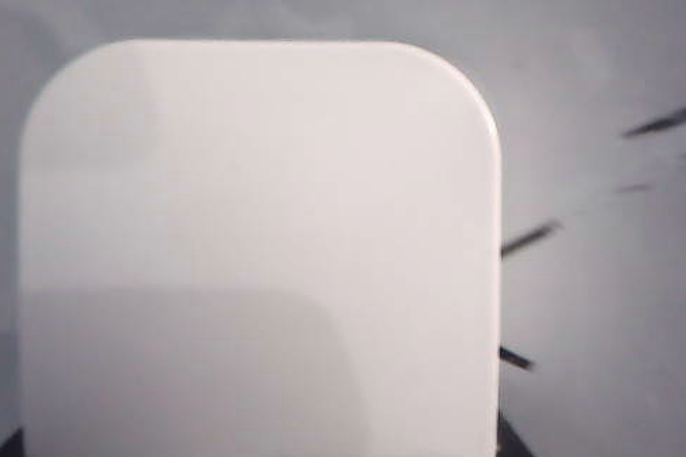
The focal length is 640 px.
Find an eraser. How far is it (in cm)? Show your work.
Location: (257, 271)
Endpoints: (19, 275), (500, 275)
Size in the image = 500 − 19 = 481 px
Actual size ≈ 6.3 cm
Distance from the camera = focal length × actual size ÷ size in the image = 640 × 6.3 ÷ 481 = 8.4 cm
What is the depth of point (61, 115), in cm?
8.5
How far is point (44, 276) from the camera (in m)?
0.09
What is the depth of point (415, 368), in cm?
8.7
